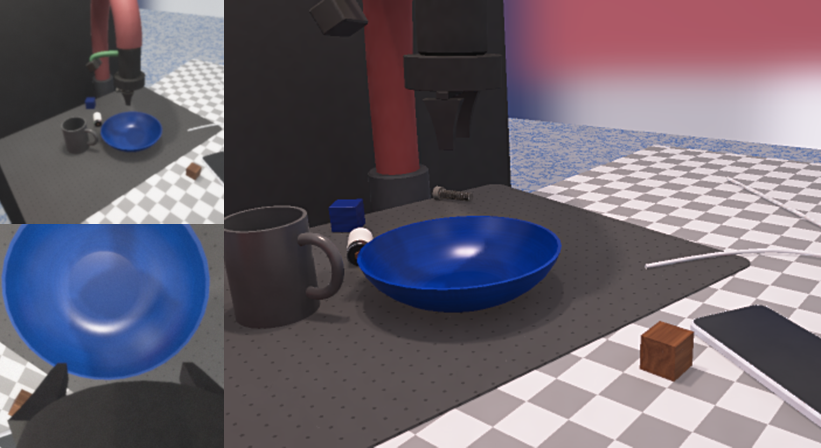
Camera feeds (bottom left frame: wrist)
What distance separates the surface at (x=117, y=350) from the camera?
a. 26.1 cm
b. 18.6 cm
a. 26.1 cm

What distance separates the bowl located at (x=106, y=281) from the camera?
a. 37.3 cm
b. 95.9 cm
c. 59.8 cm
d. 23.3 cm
d. 23.3 cm

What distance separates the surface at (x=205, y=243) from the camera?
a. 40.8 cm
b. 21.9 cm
b. 21.9 cm

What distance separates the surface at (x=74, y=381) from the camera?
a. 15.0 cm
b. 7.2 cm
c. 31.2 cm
c. 31.2 cm

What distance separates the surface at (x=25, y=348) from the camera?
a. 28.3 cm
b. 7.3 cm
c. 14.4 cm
a. 28.3 cm

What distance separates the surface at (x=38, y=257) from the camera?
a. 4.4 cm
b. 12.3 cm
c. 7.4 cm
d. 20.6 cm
d. 20.6 cm

